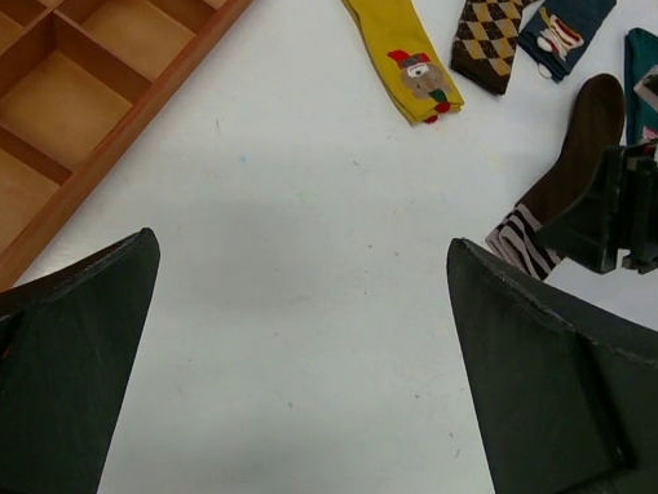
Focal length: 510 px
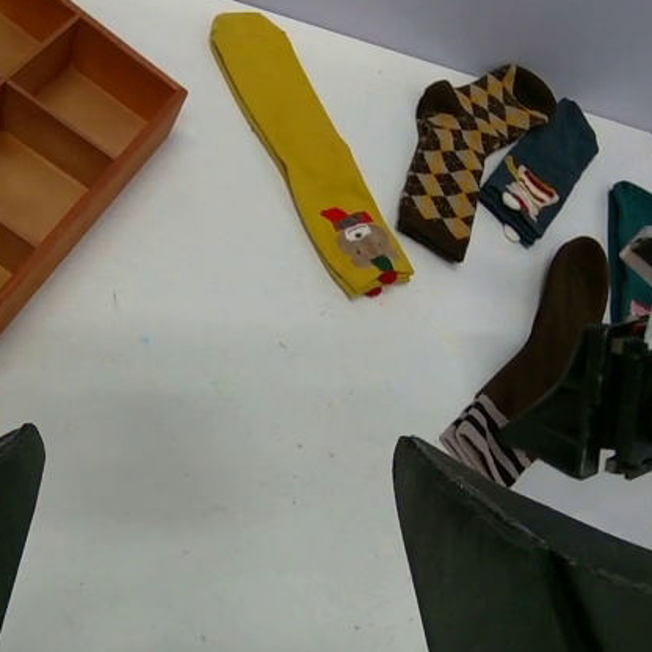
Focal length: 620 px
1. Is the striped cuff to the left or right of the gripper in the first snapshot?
Right.
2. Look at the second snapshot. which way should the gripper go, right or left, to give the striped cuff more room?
Left.
